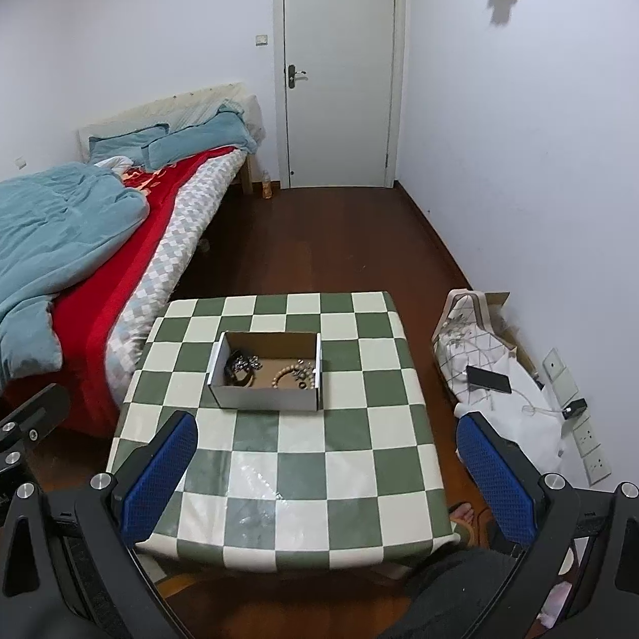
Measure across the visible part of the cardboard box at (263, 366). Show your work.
Actual size ≈ 13.8 cm
Opposite edges: (263, 332), (263, 410)
Apparent size = 410 - 332 = 78 px
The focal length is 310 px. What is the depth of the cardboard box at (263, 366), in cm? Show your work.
Depth = focal length · actual size / apparent size = 310 · 13.8 / 78 = 54.8 cm
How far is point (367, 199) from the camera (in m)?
2.194
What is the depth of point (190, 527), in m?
0.355
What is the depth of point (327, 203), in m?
2.126
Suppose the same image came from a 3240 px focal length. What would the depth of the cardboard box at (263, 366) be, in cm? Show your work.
Depth = focal length · actual size / apparent size = 3240 · 13.8 / 78 = 573.2 cm
